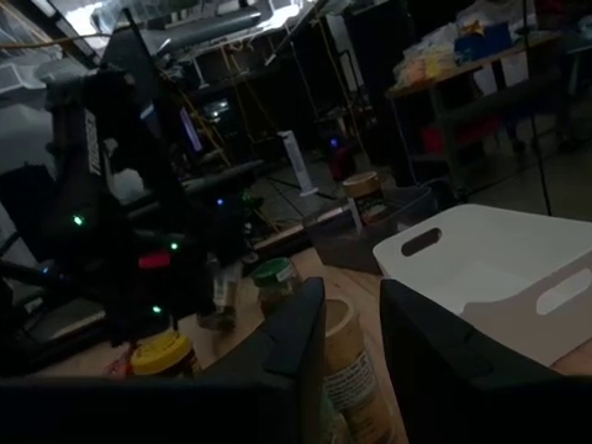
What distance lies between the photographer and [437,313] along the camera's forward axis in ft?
0.261

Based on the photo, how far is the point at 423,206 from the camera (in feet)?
1.823

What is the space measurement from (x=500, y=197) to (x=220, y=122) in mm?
3051

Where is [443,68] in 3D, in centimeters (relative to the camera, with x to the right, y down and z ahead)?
(105.3, -109.7, 279.3)

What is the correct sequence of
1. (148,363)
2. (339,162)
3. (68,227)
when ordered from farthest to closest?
1. (339,162)
2. (68,227)
3. (148,363)

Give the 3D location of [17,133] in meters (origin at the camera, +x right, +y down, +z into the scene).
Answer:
(-2.877, -0.913, 4.281)

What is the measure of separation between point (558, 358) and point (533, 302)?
67 mm

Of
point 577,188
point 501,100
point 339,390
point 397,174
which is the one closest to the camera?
point 339,390

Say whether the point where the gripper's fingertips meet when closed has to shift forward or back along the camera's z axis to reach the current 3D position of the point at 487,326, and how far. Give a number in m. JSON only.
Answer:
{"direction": "forward", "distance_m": 0.166}

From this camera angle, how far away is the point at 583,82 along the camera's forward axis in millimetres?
3140

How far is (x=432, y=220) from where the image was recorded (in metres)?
0.460

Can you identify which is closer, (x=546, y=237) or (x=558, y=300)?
(x=558, y=300)

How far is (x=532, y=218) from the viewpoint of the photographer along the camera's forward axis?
367 mm

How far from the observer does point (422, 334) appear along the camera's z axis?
0.073 metres

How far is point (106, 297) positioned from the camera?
1.380 feet

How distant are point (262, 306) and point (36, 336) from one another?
0.639m

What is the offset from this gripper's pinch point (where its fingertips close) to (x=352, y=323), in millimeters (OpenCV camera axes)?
(21, 49, 156)

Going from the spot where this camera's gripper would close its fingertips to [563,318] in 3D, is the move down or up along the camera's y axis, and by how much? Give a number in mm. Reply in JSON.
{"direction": "down", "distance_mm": 54}

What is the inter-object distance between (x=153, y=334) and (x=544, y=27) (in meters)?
3.805

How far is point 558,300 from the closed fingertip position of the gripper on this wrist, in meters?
0.260

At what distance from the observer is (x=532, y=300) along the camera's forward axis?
0.879ft

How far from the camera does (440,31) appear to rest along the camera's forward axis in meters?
2.975

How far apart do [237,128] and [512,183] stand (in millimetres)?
2905

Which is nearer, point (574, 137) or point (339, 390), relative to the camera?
point (339, 390)

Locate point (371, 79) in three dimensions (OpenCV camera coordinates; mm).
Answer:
(655, -1225, 3410)

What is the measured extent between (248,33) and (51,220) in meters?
4.575

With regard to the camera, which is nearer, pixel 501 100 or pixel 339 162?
pixel 501 100
